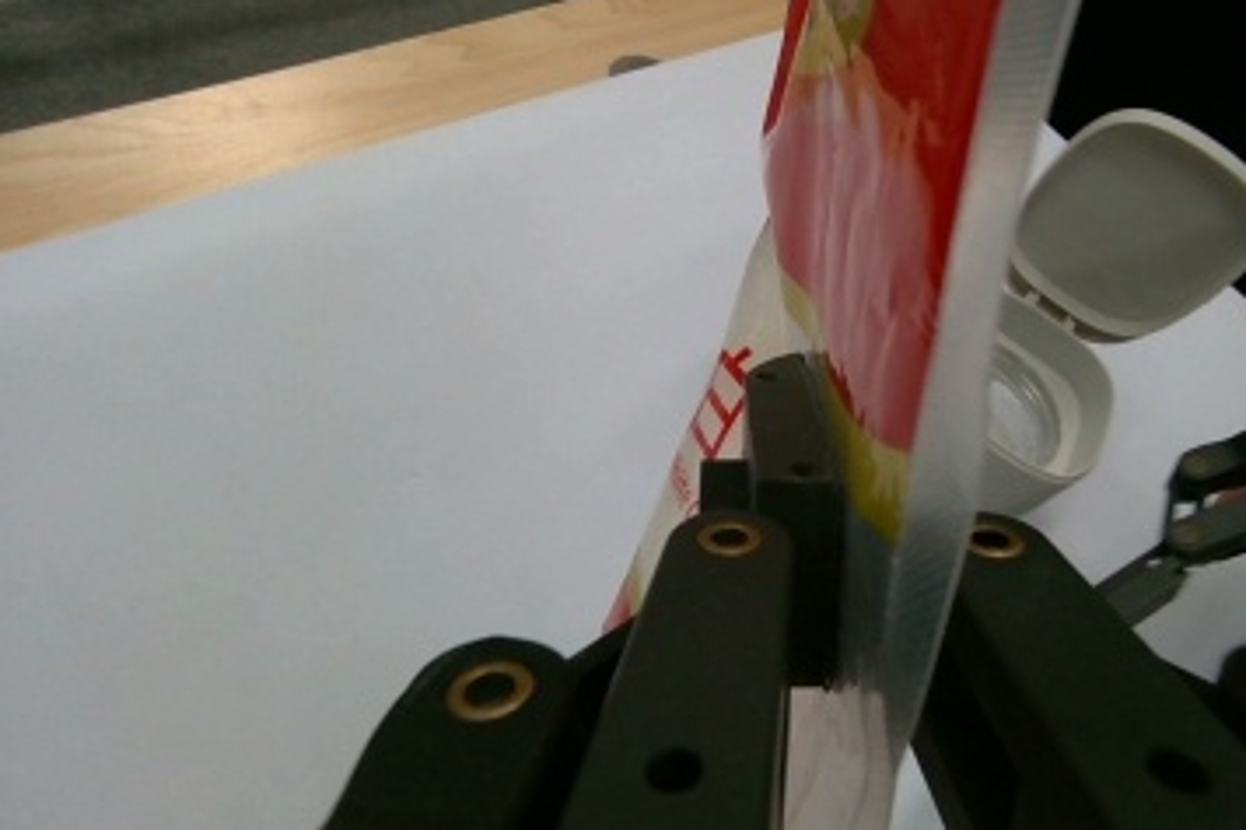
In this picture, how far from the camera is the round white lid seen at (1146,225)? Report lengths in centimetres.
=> Roughly 26.5 centimetres
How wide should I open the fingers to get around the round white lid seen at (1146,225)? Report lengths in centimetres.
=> Roughly 7.6 centimetres
